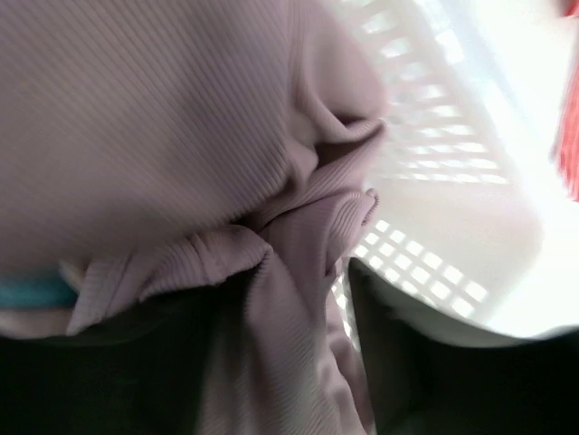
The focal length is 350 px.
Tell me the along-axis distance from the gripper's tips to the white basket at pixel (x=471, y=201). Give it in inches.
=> ~1.6 inches
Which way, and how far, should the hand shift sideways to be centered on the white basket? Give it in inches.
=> right by 3.7 inches
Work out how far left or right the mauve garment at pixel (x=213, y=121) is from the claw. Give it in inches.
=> left by 0.7 inches
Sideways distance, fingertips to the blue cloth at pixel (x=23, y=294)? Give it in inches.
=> left by 2.7 inches
